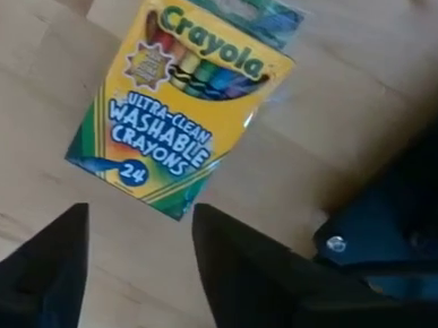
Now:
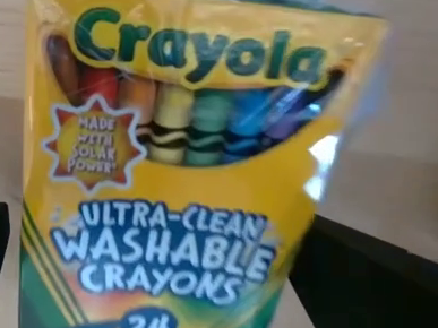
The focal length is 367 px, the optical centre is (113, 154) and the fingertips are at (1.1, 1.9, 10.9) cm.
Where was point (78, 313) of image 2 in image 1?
[102, 150]
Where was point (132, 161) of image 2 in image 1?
[161, 80]
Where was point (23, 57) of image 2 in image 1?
[135, 14]
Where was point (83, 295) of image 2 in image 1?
[109, 141]
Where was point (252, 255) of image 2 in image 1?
[198, 151]
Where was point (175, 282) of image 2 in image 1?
[156, 152]
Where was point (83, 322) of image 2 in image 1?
[102, 157]
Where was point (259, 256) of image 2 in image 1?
[201, 153]
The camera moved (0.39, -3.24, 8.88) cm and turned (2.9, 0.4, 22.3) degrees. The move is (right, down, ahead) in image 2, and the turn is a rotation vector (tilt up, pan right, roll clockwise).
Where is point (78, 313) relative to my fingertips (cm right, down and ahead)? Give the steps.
Match in image 1: (102, 150)
Lens distortion: small
Corrected for the turn = (102, 150) rotated by (-2.9, -0.4, -22.3) degrees = (102, 173)
Shift in y = 173 - 313 = -140 px
Pixels from centre = 173 - 154 = 19 px
Depth = (focal length * move down - pixels from centre * move ahead) / shift = (367 * (-3.24) - 19 * 8.88) / (-140) = (-1189.08 - 168.72) / (-140) = -1357.8 / (-140) = 9.7 cm
Right of the camera = (x - centre x) * depth / focal length = (78 - 113) * 9.7 / 367 = -0.9 cm
Down from the camera = (y - centre y) * depth / focal length = (313 - 154) * 9.7 / 367 = 4.2 cm
Offset = (right, down, depth) - fingertips = (-0.9, 4.2, 9.7) - (1.1, 1.9, 10.9) = (-2.0, 2.3, -1.2) cm
Between the fingers? no
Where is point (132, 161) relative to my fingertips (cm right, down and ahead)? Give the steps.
Match in image 1: (161, 80)
Lens distortion: small
Corrected for the turn = (161, 80) rotated by (-2.9, -0.4, -22.3) degrees = (130, 87)
Shift in y = 87 - 161 = -74 px
Pixels from centre = 87 - 154 = -67 px
Depth = (focal length * move down - pixels from centre * move ahead) / shift = (367 * (-3.24) - (-67) * 8.88) / (-74) = (-1189.08 - (-594.96)) / (-74) = -594.12 / (-74) = 8.0 cm
Right of the camera = (x - centre x) * depth / focal length = (132 - 113) * 8.0 / 367 = 0.4 cm
Down from the camera = (y - centre y) * depth / focal length = (161 - 154) * 8.0 / 367 = 0.2 cm
Offset = (right, down, depth) - fingertips = (0.4, 0.2, 8.0) - (1.1, 1.9, 10.9) = (-0.7, -1.7, -2.9) cm
Between the fingers? no
